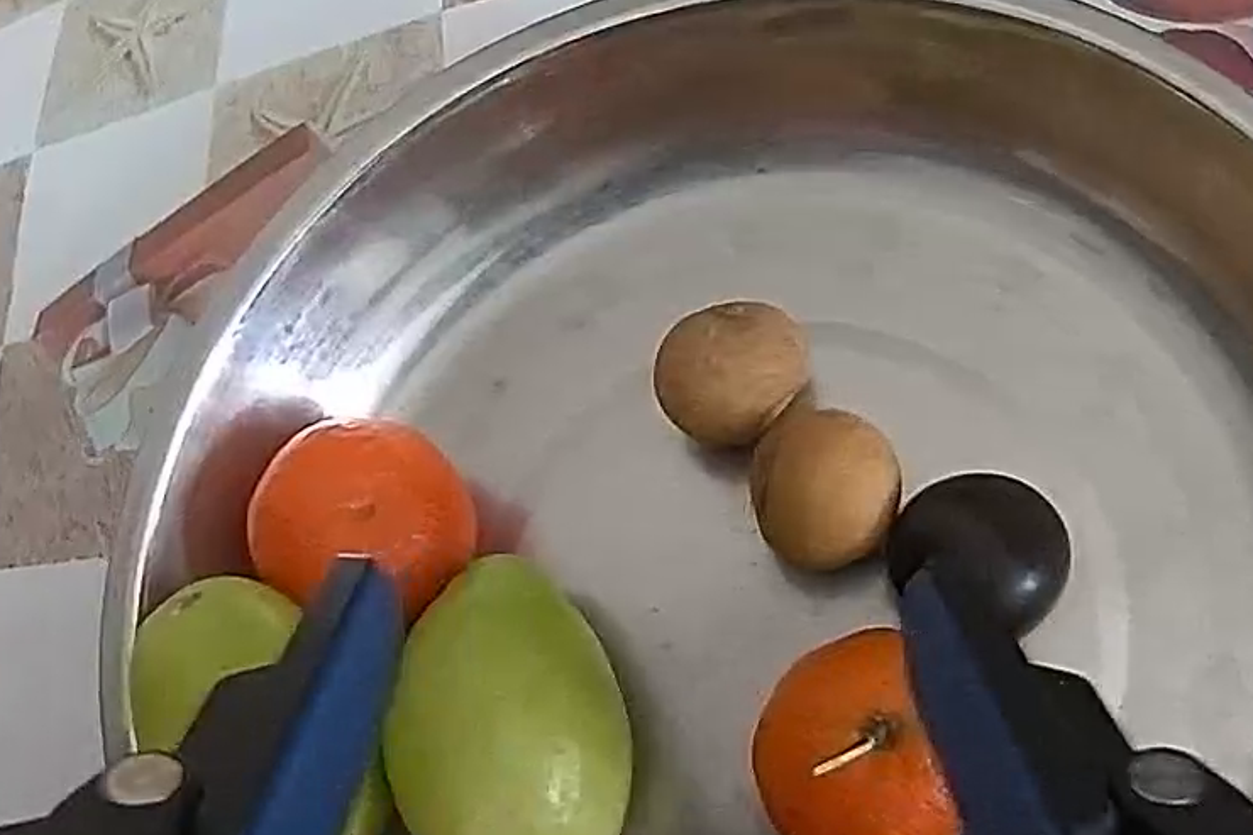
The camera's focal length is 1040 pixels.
Give me the width of the brown round fruit near (x=728, y=373), please. (Unit: inches)
Answer:
About 1.0 inches
Find the depth of the brown round fruit near (x=728, y=373). (Unit: inches)
Answer:
About 6.7 inches
